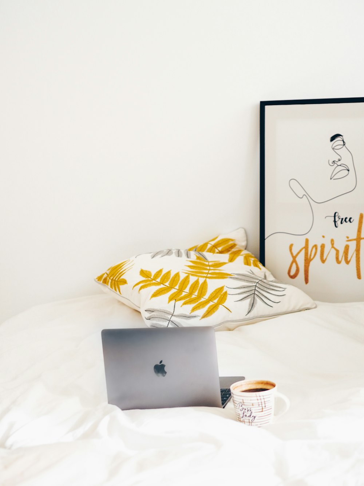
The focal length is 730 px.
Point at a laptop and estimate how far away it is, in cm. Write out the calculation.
Pixel: (164, 368)
Endpoints: (104, 361), (244, 377)
Size in the image = √((244 − 104)² + (377 − 361)²) = 141 px
Real size ≈ 31.6 cm
Distance from the camera = focal length × real size ÷ size in the image = 730 × 31.6 ÷ 141 = 163.6 cm
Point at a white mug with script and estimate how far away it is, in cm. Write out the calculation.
Pixel: (257, 401)
Endpoints: (231, 396), (288, 408)
Size in the image = √((288 − 231)² + (408 − 396)²) = 58 px
Real size ≈ 12.2 cm
Distance from the camera = focal length × real size ÷ size in the image = 730 × 12.2 ÷ 58 = 153.6 cm
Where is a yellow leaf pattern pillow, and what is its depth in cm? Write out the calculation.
Pixel: (202, 286)
Endpoints: (97, 280), (314, 303)
Size in the image = √((314 − 97)² + (303 − 280)²) = 218 px
Real size ≈ 67.2 cm
Distance from the camera = focal length × real size ÷ size in the image = 730 × 67.2 ÷ 218 = 225.0 cm
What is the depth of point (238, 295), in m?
2.223
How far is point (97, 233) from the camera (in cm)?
270.8
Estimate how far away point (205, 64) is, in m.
2.590
